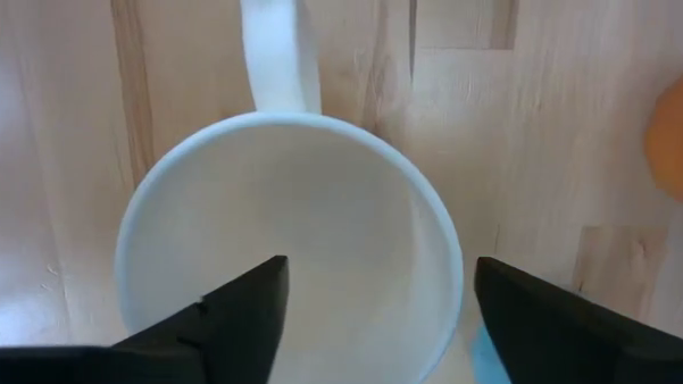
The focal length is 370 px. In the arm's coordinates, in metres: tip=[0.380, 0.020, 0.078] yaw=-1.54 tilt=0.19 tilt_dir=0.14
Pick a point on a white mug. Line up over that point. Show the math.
White mug: at (342, 220)
Spot straight below the gripper: (375, 228)
Offset right in the image ≈ -0.015 m
Offset up in the image ≈ 0.003 m
Image right, in the arm's axes = (cos(yaw), sin(yaw)) = (cos(-1.54), sin(-1.54)) = (0.031, -1.000)
Image up, in the arm's axes = (-sin(yaw), cos(yaw)) = (1.000, 0.031)
Move = offset right * image right + offset up * image up = -0.015 * (0.031, -1.000) + 0.003 * (1.000, 0.031) = (0.003, 0.015) m
New position = tip + move = (0.380, 0.020) + (0.003, 0.015) = (0.383, 0.035) m
Distance to move = sqrt(0.003^2 + 0.015^2) = 0.015 m
Already lined up (within 0.02 m)? 0.015 < 0.02, so yes
